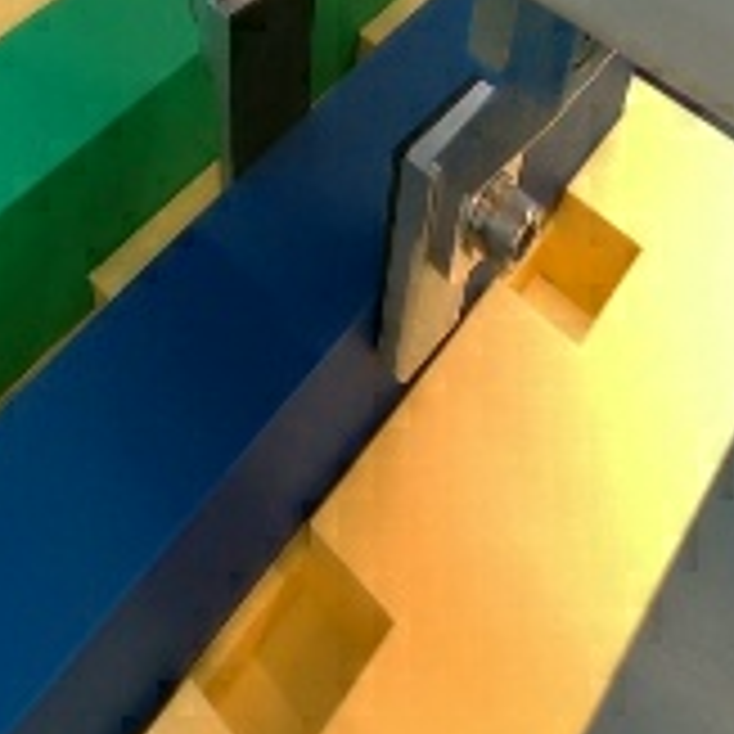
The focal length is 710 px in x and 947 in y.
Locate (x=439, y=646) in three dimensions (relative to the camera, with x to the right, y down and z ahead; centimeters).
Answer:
(1.3, 4.0, 13.5)

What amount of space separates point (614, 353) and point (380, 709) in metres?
0.086

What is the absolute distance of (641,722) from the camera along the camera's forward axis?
7.42 inches

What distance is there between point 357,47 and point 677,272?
0.341 ft

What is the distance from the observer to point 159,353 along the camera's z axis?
119 millimetres

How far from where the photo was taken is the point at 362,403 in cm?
14.4

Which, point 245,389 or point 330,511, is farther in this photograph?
point 330,511

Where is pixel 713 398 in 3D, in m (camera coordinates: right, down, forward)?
(0.078, 0.006, 0.169)

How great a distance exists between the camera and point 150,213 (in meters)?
0.176

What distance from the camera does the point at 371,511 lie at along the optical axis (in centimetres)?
14.7

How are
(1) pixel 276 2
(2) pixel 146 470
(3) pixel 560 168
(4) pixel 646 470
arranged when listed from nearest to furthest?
(2) pixel 146 470
(1) pixel 276 2
(4) pixel 646 470
(3) pixel 560 168

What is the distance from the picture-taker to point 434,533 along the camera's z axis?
0.146 m

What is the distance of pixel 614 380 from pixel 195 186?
0.109 meters

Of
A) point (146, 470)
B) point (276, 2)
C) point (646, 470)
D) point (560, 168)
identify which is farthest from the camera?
point (560, 168)

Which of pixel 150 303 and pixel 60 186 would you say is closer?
pixel 150 303

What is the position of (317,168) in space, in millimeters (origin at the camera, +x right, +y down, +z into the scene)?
(-10, -30, 145)

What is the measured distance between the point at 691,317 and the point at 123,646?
0.471 feet

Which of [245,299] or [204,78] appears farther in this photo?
[204,78]

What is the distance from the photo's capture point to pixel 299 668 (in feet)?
0.516

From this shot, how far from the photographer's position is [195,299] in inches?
4.95

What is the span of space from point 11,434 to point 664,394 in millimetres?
138

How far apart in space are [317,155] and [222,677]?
0.085 meters

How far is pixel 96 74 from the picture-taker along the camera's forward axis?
158 millimetres
